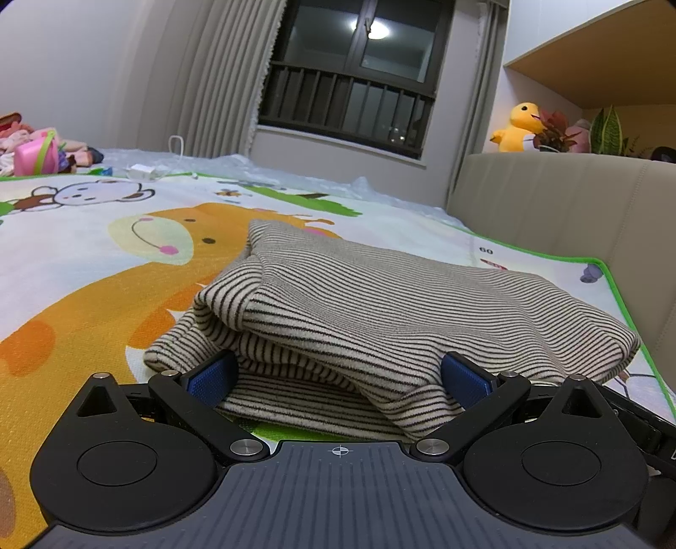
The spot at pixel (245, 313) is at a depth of 5in.
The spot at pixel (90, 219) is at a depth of 11in.
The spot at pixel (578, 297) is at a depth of 17in.
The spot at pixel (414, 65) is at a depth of 78in.
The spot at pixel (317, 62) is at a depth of 80in.
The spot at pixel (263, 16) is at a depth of 67in.
